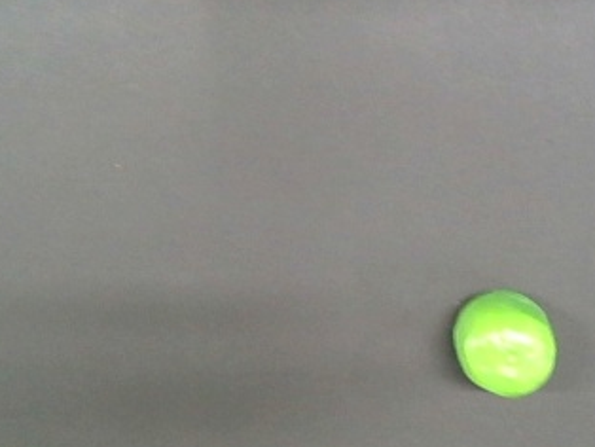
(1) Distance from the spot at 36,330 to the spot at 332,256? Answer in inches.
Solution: They're about 10.1in apart.
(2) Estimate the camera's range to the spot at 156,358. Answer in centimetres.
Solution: It's about 62.3cm away.
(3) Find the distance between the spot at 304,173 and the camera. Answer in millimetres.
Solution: Roughly 583mm.
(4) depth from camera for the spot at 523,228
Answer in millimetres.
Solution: The camera is 570mm from the spot at 523,228.
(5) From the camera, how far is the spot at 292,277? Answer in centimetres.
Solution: 59.8cm, roughly.
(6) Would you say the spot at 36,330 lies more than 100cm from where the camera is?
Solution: No
